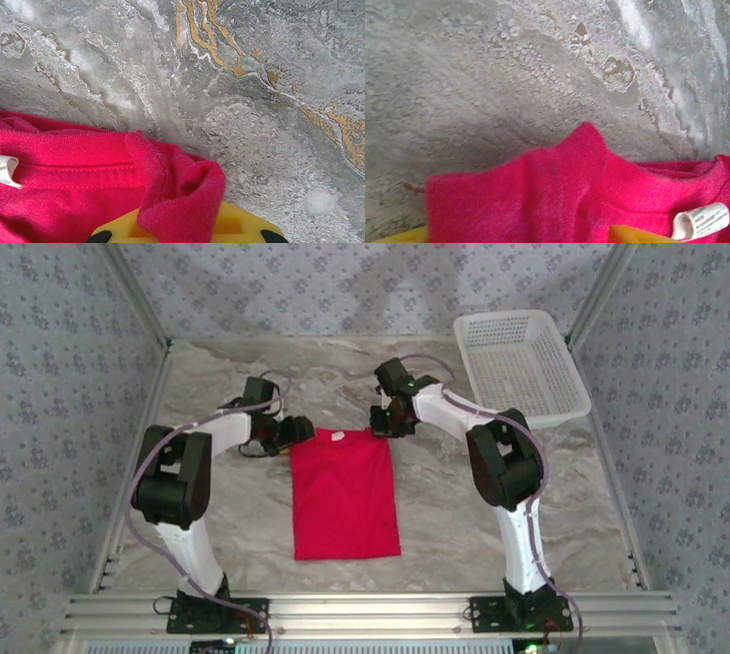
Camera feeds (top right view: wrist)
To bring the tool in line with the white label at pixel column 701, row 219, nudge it right.
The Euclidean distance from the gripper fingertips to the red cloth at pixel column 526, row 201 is 17 millimetres.
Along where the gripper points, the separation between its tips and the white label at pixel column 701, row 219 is 24 millimetres.
